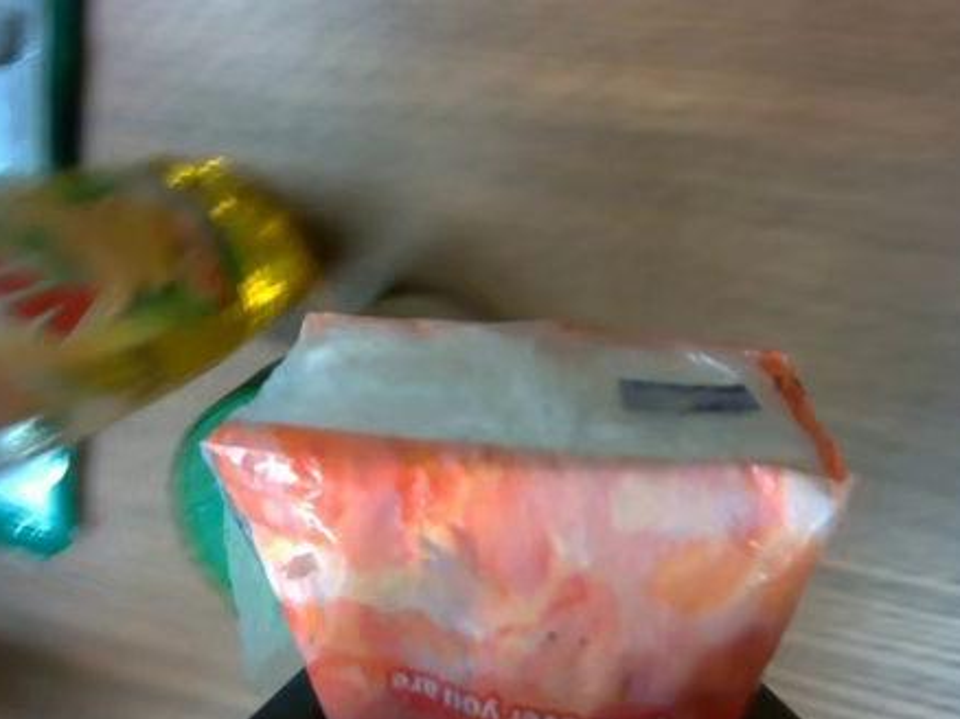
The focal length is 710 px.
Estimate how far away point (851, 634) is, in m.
0.230
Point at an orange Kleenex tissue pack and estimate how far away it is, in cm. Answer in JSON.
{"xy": [538, 496], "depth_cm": 5.6}
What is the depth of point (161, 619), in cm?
30.5
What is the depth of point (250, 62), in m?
0.205
